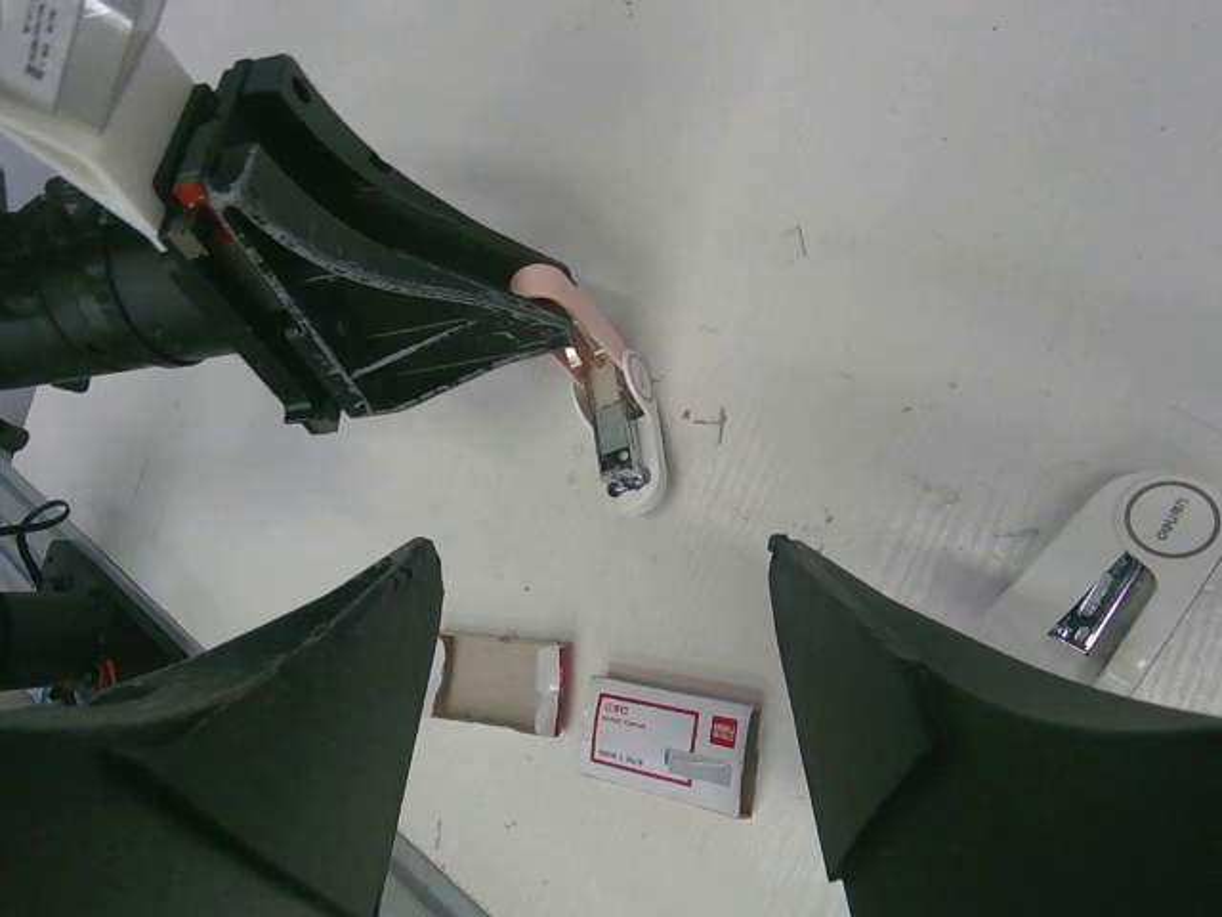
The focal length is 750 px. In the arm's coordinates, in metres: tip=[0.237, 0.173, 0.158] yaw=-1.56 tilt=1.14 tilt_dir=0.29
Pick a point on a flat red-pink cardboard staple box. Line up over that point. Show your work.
Flat red-pink cardboard staple box: pixel (669, 742)
Spot straight below the gripper: (812, 575)
Gap right in the image ≈ -0.052 m
Gap up in the image ≈ -0.060 m
Image right, in the arm's axes = (cos(yaw), sin(yaw)) = (cos(-1.56), sin(-1.56)) = (0.011, -1.000)
Image up, in the arm's axes = (-sin(yaw), cos(yaw)) = (1.000, 0.011)
Move = gap right · image right + gap up · image up = -0.052 · (0.011, -1.000) + (-0.060) · (1.000, 0.011) = (-0.061, 0.051) m
Target = tip + move = (0.237, 0.173) + (-0.061, 0.051) = (0.176, 0.224) m
Length of the move = √((-0.061)² + 0.051²) = 0.080 m
Lined up before moving (within 0.02 m)? 0.080 ≥ 0.02, so no
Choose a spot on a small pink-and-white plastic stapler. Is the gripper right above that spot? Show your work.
Small pink-and-white plastic stapler: pixel (629, 426)
Spot straight below the gripper: (812, 575)
Gap right in the image ≈ -0.062 m
Gap up in the image ≈ 0.059 m
Image right, in the arm's axes = (cos(yaw), sin(yaw)) = (cos(-1.56), sin(-1.56)) = (0.011, -1.000)
Image up, in the arm's axes = (-sin(yaw), cos(yaw)) = (1.000, 0.011)
Move = gap right · image right + gap up · image up = -0.062 · (0.011, -1.000) + 0.059 · (1.000, 0.011) = (0.058, 0.063) m
Target = tip + move = (0.237, 0.173) + (0.058, 0.063) = (0.295, 0.236) m
Length of the move = √(0.058² + 0.063²) = 0.086 m
Lined up (within 0.02 m)? 0.086 ≥ 0.02, so no
